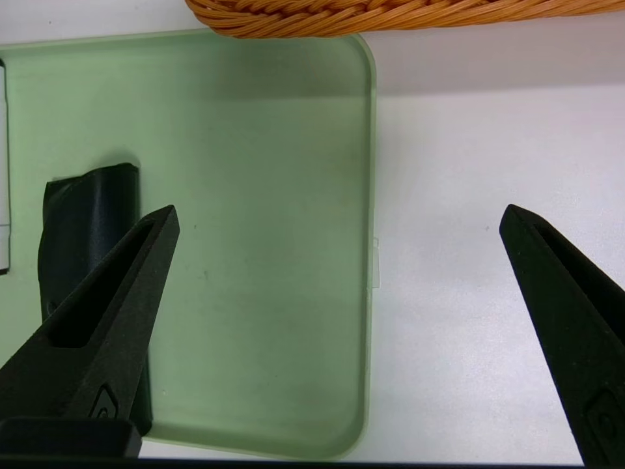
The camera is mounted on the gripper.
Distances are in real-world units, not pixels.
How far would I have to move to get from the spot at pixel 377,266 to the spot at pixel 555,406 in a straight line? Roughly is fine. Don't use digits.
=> One hundred thirty-two millimetres.
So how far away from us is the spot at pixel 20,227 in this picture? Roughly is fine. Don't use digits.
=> Three hundred one millimetres.
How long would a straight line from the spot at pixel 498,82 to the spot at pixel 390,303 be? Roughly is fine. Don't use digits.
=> One hundred forty-three millimetres.
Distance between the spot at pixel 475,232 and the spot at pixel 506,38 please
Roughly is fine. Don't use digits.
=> One hundred eleven millimetres.
